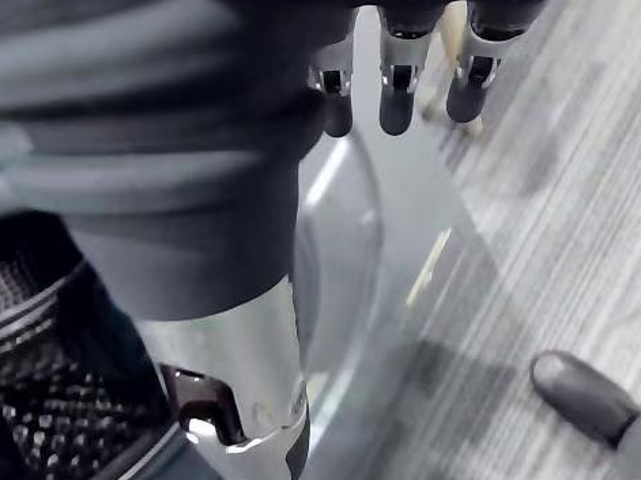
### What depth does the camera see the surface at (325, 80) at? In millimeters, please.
134

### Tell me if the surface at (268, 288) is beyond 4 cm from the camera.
Yes

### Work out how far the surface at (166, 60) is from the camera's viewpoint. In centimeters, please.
4.3

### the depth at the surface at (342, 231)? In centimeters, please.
29.7

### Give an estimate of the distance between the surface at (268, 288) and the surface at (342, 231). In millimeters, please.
237

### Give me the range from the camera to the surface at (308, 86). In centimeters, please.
5.7

